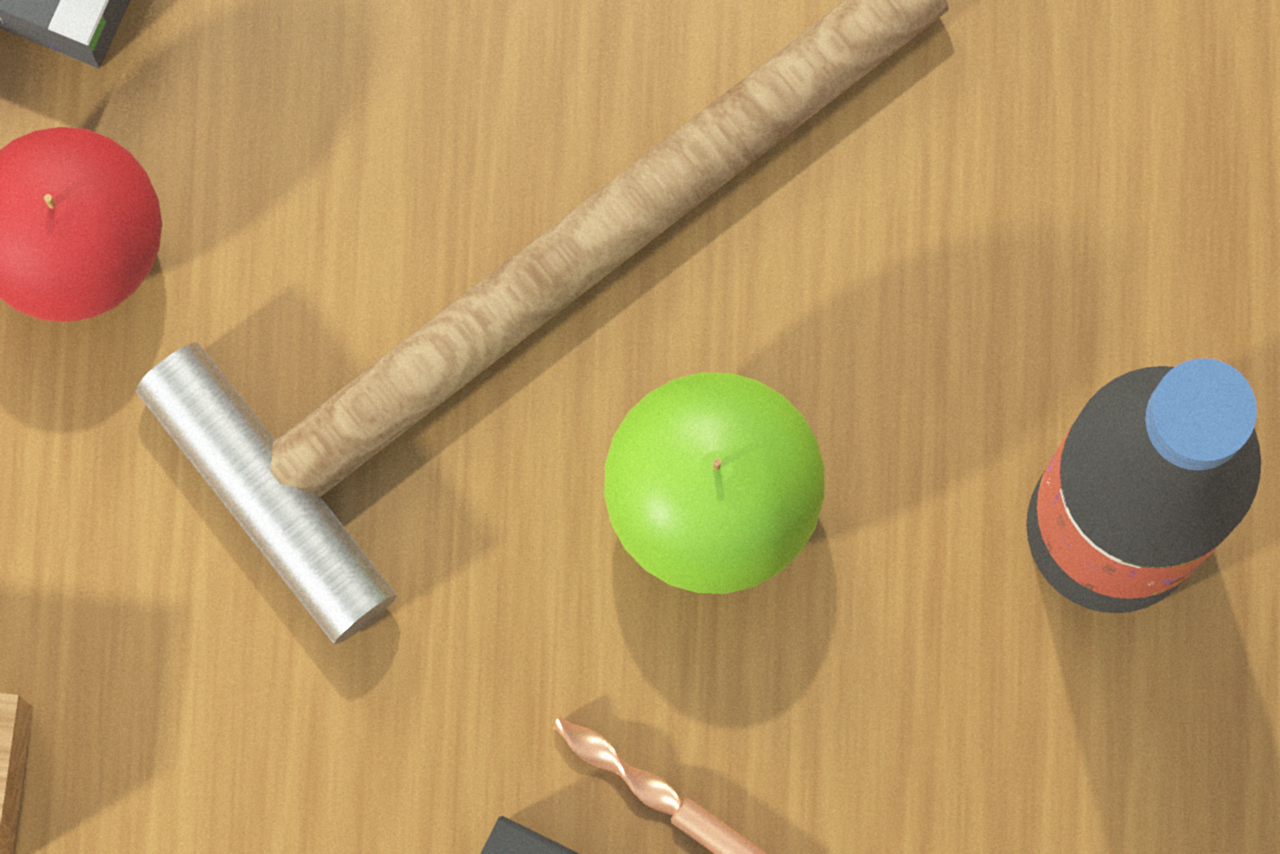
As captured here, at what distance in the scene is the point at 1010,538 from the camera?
4.800 ft

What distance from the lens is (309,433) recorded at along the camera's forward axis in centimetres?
144.3

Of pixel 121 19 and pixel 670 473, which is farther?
pixel 121 19

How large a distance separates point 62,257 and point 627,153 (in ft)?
0.661

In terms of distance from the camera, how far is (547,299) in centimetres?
145.3

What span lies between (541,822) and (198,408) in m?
0.181

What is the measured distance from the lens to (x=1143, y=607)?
1.454 meters

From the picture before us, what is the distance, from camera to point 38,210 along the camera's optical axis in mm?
1419

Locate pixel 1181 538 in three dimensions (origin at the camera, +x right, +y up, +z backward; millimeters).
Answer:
(165, -34, -1312)

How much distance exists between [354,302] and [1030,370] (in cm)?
23.3

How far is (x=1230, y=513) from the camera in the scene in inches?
51.71

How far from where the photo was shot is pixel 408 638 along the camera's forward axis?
1.456 meters

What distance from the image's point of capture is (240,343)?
1.473 metres

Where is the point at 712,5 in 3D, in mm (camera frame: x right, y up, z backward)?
(25, 147, -1494)

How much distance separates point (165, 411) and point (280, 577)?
2.72 inches
